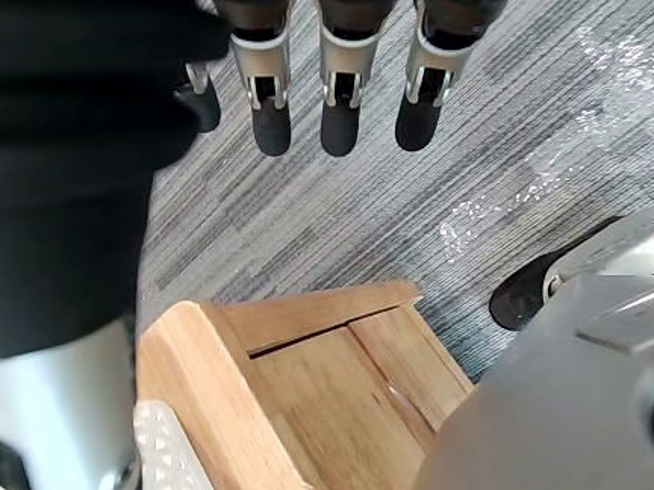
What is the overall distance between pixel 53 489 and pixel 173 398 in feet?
0.63

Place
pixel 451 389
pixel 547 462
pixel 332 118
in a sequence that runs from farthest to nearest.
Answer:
1. pixel 451 389
2. pixel 332 118
3. pixel 547 462

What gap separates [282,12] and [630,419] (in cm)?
12.9

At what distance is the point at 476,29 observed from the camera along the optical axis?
0.376 ft

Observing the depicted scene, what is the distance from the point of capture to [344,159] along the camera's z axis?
2.269ft

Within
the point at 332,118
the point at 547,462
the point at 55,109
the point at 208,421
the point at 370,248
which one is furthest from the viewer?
the point at 370,248

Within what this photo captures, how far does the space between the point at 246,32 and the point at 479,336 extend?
579 mm

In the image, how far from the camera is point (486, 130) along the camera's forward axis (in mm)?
607

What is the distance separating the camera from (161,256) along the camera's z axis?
0.87m

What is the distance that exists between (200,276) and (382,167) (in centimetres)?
39.2

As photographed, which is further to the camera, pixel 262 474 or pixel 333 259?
pixel 333 259

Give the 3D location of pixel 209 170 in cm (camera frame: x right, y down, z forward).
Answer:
(-20.8, -13.2, 80.2)

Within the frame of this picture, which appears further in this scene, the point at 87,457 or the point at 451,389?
the point at 451,389

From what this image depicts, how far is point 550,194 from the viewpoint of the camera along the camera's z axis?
0.58 meters

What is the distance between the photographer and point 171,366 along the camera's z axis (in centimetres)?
24.2

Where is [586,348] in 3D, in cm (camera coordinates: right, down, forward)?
(8.0, 3.2, 14.3)

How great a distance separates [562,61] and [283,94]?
53.5cm

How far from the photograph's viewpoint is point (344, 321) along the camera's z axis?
395 millimetres

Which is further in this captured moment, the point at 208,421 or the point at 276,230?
the point at 276,230

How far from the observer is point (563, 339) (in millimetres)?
163

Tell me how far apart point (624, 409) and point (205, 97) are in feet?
0.42

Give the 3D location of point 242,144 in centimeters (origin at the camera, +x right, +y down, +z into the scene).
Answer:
(-14.2, -17.0, 76.8)

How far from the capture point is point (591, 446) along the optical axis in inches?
3.94
